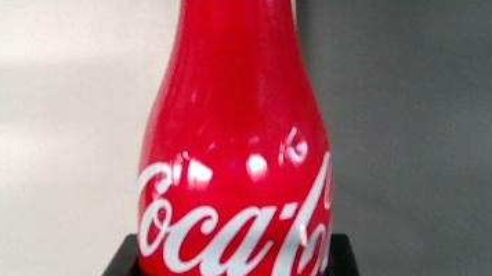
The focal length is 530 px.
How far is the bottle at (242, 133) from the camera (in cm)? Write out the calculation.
True span ≈ 4.4 cm
Edge pixels: (145, 133), (325, 133)
Apparent span = 325 − 145 = 180 px
Distance = focal length × true span / apparent span = 530 × 4.4 / 180 = 13.0 cm
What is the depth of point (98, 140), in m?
0.276
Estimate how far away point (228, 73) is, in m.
0.121
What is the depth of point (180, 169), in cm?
12.1
